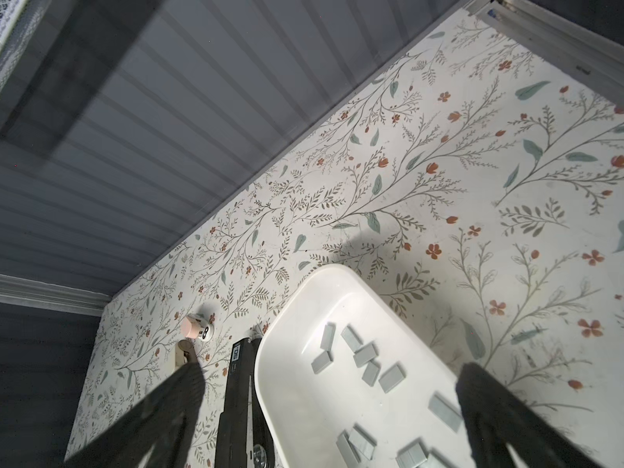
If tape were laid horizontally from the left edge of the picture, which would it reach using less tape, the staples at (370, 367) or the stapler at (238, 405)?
The stapler.

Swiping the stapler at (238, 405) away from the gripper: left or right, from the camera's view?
Left.

